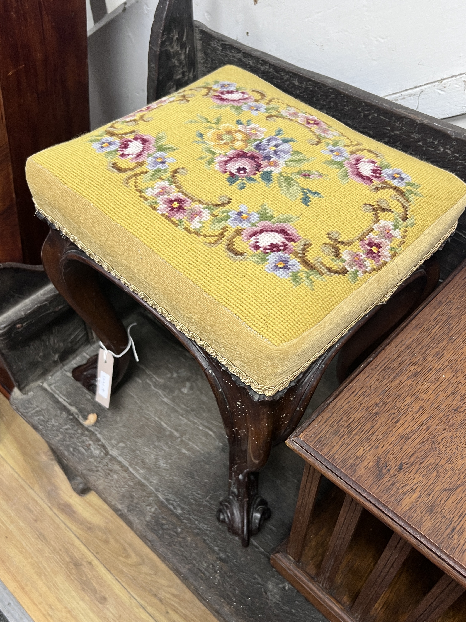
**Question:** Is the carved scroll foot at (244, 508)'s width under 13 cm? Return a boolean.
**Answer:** true

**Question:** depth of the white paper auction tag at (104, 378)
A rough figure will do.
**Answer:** The white paper auction tag at (104, 378) sits 104 cm from the camera.

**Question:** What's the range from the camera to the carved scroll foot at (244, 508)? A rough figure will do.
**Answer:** The estimated depth of the carved scroll foot at (244, 508) from the camera is 90 cm.

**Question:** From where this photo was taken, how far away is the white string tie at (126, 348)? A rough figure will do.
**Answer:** The range from the camera to the white string tie at (126, 348) is 102 cm.

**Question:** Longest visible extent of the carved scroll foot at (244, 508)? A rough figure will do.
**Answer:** The real-world length of the carved scroll foot at (244, 508) comes to approximately 8 cm.

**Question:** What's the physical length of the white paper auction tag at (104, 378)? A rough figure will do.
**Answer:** Tip to tip, the white paper auction tag at (104, 378) measures about 7 cm.

